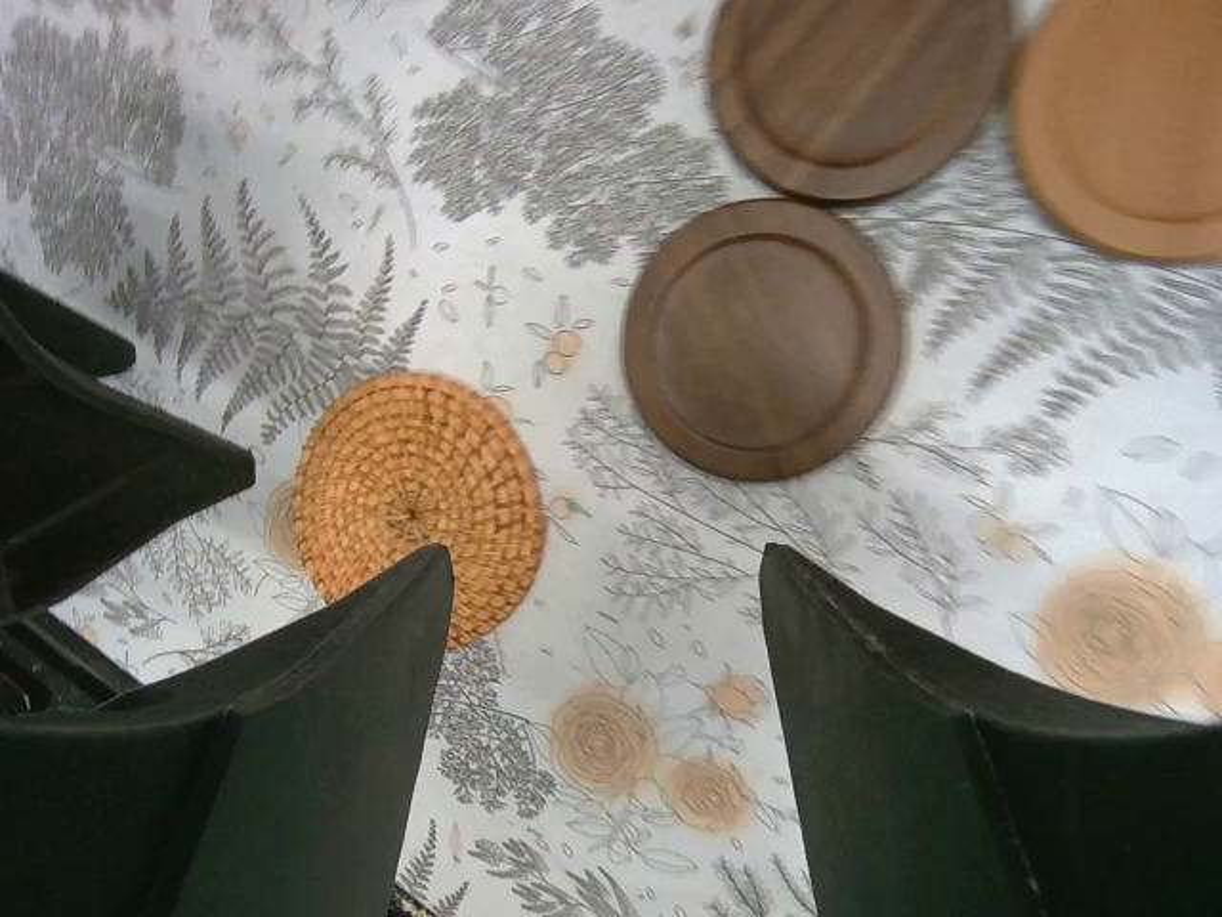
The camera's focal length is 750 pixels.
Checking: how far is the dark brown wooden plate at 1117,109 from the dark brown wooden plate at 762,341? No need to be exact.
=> 5 inches
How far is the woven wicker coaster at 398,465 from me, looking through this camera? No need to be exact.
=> 11 inches
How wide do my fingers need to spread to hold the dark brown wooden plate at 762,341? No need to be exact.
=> 3 inches
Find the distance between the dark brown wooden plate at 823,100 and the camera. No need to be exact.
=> 9 inches
